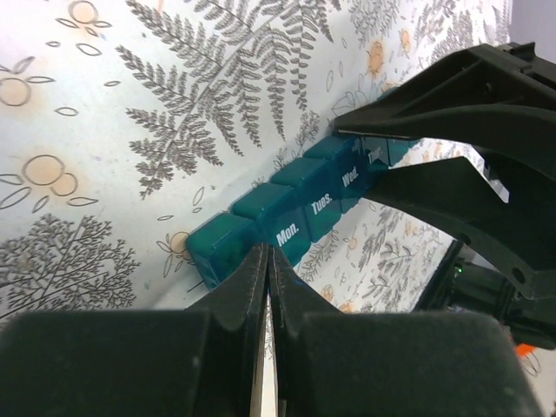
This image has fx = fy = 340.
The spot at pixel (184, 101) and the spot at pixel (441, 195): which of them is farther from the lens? The spot at pixel (441, 195).
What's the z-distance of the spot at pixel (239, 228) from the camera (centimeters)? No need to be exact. 15 centimetres.
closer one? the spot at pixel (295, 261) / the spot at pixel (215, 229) The spot at pixel (215, 229).
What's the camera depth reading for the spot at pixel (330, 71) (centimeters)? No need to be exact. 20 centimetres.
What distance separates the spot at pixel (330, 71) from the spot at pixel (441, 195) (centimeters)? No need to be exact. 10 centimetres.
